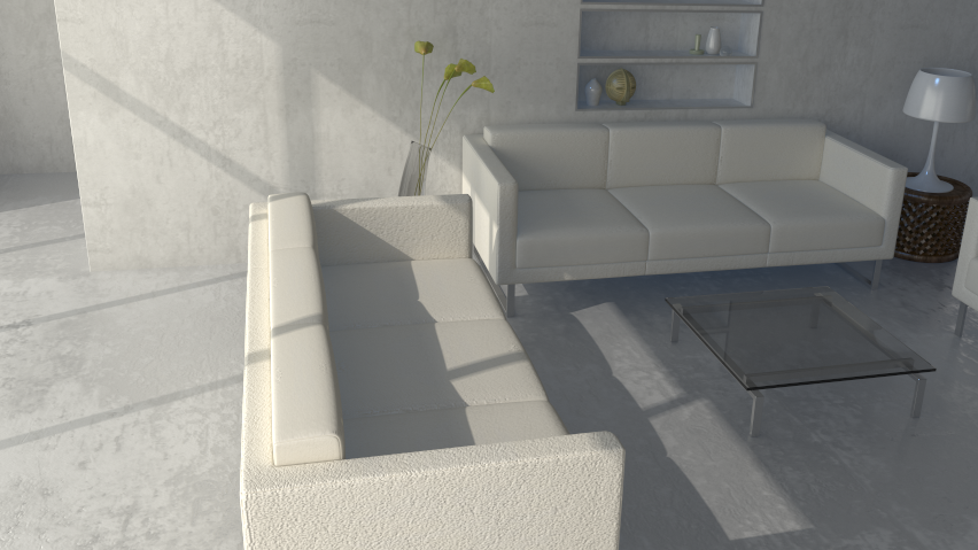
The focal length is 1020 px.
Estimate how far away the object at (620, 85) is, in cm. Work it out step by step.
Edges: (622, 68), (622, 105)
Real size ~ 18.4 cm
Size in pixels = 105 - 68 = 37 px
Depth = focal length * real size / size in pixels = 1020 * 18.4 / 37 = 507.2 cm
